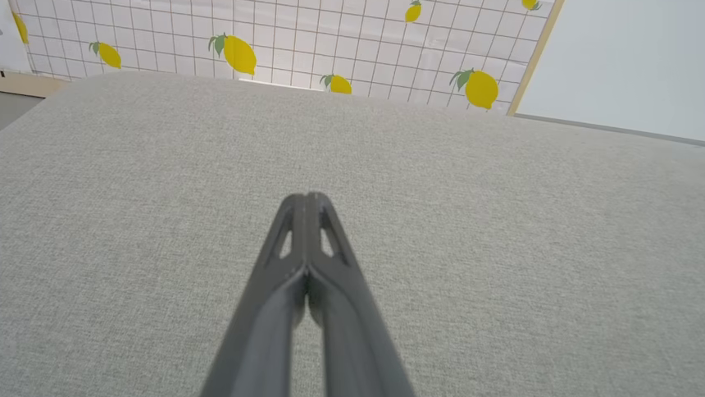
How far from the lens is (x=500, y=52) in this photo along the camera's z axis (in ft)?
3.10

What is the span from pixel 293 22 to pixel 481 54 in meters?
0.44

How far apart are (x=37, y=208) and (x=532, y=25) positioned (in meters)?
0.98

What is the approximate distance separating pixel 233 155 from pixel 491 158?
0.791 ft

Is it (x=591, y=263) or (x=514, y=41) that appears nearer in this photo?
(x=591, y=263)

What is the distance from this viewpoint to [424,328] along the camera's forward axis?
0.24 metres

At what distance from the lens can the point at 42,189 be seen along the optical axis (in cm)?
27.2

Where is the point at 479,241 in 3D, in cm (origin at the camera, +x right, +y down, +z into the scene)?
(8.8, 2.9, 30.0)

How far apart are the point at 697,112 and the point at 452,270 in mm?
1385

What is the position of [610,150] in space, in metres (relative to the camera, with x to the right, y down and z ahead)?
(0.274, -0.053, 0.464)

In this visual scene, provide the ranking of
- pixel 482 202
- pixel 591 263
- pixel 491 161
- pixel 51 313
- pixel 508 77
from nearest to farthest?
pixel 51 313 → pixel 591 263 → pixel 482 202 → pixel 491 161 → pixel 508 77

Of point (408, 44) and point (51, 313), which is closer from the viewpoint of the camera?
point (51, 313)

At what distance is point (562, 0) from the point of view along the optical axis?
874 millimetres

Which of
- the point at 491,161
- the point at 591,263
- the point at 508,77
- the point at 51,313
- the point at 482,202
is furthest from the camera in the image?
the point at 508,77

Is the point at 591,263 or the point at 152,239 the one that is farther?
the point at 591,263

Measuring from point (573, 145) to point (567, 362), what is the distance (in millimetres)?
282

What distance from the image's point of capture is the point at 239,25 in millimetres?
885

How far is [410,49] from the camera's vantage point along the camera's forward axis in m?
0.94

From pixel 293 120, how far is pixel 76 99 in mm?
243

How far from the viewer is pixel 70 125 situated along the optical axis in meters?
0.34

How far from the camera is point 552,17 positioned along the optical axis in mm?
899

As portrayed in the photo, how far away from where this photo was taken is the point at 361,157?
35.9 cm

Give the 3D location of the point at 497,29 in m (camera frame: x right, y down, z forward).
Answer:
(0.317, -0.375, 0.913)
